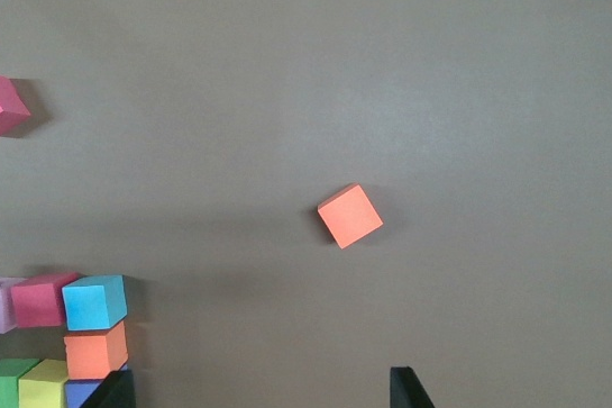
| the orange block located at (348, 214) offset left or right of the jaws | right 8.6 cm |
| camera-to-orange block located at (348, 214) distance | 55.0 cm |
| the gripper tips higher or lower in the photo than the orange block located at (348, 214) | lower |
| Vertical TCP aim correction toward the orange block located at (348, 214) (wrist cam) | up |
